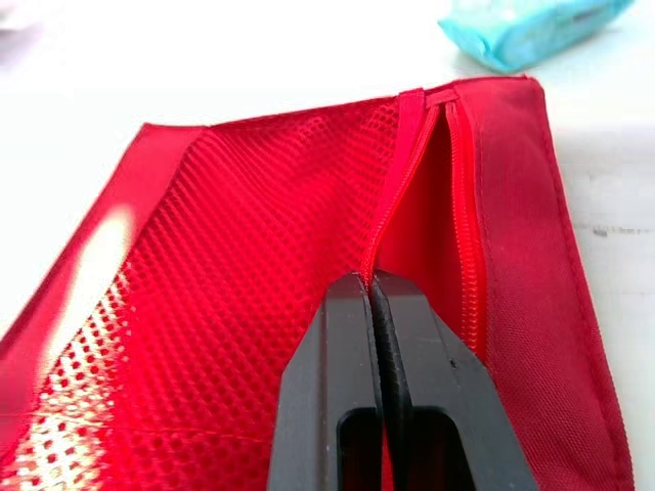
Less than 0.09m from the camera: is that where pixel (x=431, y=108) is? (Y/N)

N

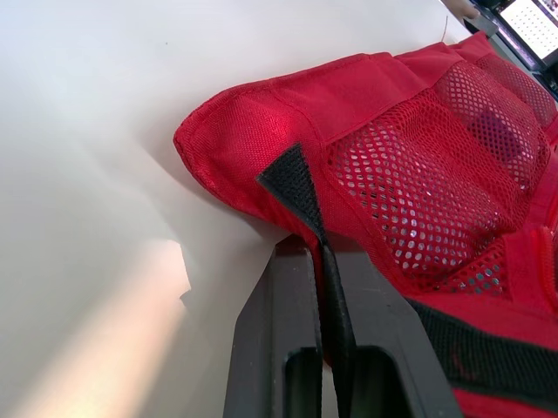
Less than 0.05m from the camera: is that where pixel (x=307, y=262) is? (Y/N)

N

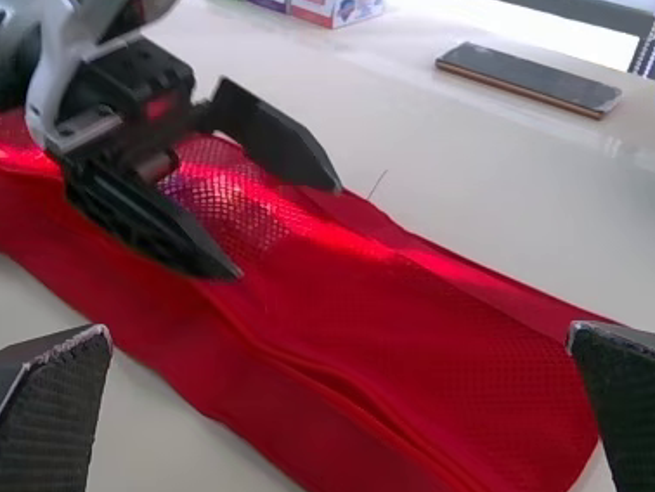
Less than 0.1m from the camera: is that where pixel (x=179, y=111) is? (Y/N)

N

